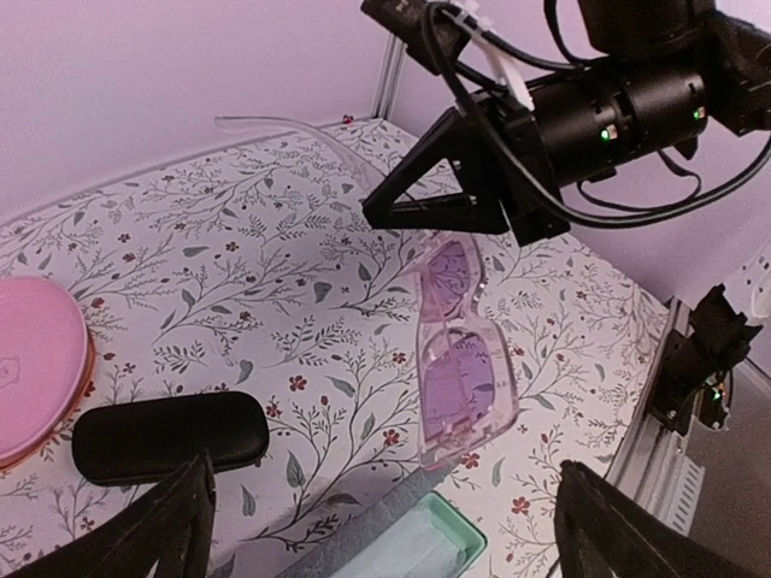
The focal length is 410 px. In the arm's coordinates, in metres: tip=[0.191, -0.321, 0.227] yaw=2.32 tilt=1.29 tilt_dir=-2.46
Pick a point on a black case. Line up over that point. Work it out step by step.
Black case: at (127, 444)
Going straight down, the gripper lands at: (325, 563)
Error right in the picture ≈ -0.148 m
Error up in the picture ≈ 0.067 m
Picture right, in the arm's axes = (cos(yaw), sin(yaw)) = (cos(2.32), sin(2.32)) = (-0.681, 0.732)
Picture up, in the arm's axes = (-sin(yaw), cos(yaw)) = (-0.732, -0.681)
Move = error right × picture right + error up × picture up = -0.148 × (-0.681, 0.732) + 0.067 × (-0.732, -0.681) = (0.052, -0.154) m
New position = tip + move = (0.191, -0.321) + (0.052, -0.154) = (0.243, -0.475) m
Distance to move = √(0.052² + (-0.154)²) = 0.163 m
Already lined up (within 0.02 m)? 0.163 ≥ 0.02, so no
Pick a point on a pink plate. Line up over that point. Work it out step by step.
Pink plate: at (43, 336)
Going straight down, the gripper lands at: (325, 563)
Error right in the picture ≈ -0.281 m
Error up in the picture ≈ 0.149 m
Picture right, in the arm's axes = (cos(yaw), sin(yaw)) = (cos(2.32), sin(2.32)) = (-0.681, 0.732)
Picture up, in the arm's axes = (-sin(yaw), cos(yaw)) = (-0.732, -0.681)
Move = error right × picture right + error up × picture up = -0.281 × (-0.681, 0.732) + 0.149 × (-0.732, -0.681) = (0.082, -0.307) m
New position = tip + move = (0.191, -0.321) + (0.082, -0.307) = (0.273, -0.628) m
Distance to move = √(0.082² + (-0.307)²) = 0.318 m
Already lined up (within 0.02 m)? 0.318 ≥ 0.02, so no
